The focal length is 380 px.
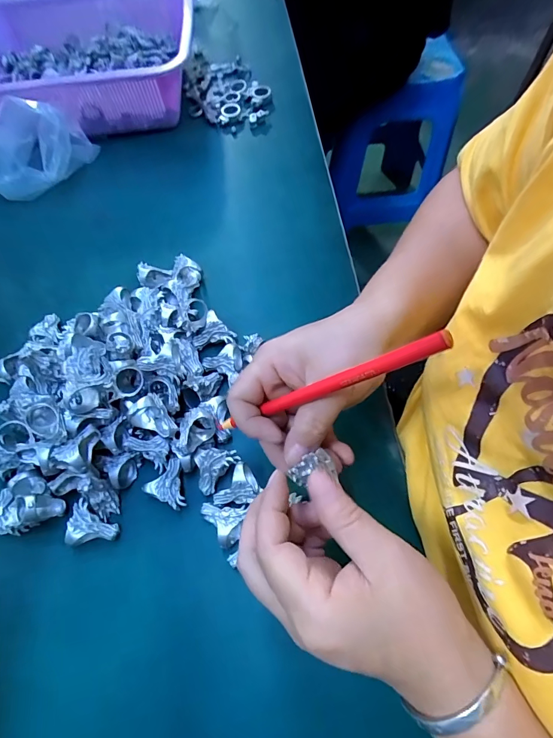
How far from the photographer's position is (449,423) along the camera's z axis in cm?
22.8

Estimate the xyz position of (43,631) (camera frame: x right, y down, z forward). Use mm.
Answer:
(-168, 190, 254)

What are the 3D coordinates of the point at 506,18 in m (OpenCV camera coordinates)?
(0.767, -1.169, 1.441)

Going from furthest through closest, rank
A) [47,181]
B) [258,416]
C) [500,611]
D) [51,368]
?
1. [47,181]
2. [51,368]
3. [258,416]
4. [500,611]

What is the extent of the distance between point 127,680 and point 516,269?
345 mm

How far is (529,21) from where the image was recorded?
140.2 cm

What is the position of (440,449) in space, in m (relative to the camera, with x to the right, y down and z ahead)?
(0.098, 0.050, 0.233)

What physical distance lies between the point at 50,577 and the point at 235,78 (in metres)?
0.605

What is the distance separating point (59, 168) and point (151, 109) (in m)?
0.133

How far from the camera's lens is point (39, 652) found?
0.815ft

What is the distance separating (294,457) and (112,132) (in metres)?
0.510

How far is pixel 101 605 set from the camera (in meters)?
0.264

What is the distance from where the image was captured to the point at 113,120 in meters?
0.500

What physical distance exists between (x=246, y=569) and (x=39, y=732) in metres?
0.197

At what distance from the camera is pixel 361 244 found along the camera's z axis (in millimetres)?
1267

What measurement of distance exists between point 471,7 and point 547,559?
183.6cm

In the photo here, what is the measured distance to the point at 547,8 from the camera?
143.5cm

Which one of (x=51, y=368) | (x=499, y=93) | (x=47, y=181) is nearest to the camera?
(x=51, y=368)

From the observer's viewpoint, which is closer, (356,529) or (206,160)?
(356,529)

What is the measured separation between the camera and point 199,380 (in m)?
0.326

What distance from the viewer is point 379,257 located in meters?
1.313

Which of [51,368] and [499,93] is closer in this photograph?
[51,368]

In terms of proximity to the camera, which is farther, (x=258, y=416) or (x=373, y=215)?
(x=373, y=215)
